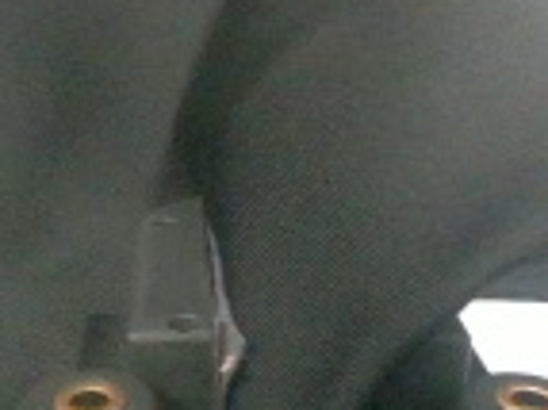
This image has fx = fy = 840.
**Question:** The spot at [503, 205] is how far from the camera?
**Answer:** approximately 8.2 centimetres

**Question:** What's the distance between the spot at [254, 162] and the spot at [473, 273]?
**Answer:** approximately 2.7 centimetres

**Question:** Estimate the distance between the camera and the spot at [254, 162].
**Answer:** approximately 9.4 centimetres

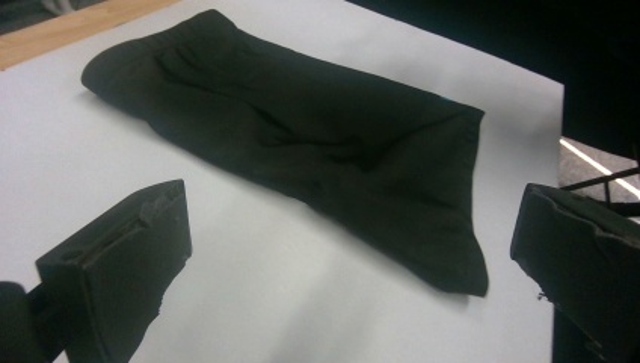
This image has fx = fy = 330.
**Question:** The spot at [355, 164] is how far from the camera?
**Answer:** approximately 27.6 centimetres

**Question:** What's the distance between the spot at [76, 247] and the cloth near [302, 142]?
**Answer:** approximately 23.8 centimetres

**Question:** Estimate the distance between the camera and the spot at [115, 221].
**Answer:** approximately 6.6 centimetres

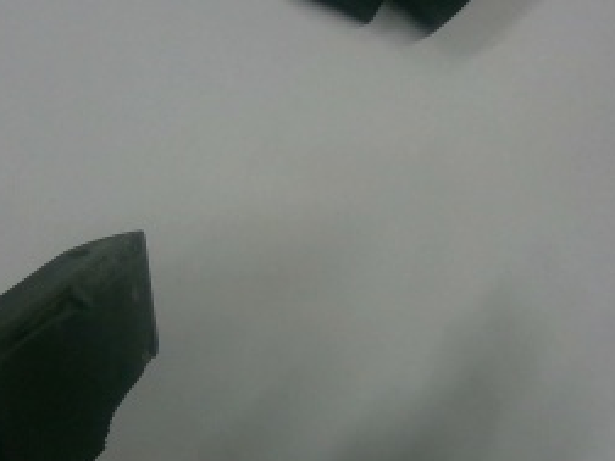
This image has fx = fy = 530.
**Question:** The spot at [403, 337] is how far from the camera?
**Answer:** approximately 14.5 centimetres

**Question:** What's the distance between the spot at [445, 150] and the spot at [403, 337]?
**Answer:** approximately 7.3 centimetres

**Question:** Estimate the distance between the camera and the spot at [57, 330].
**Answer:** approximately 6.7 centimetres

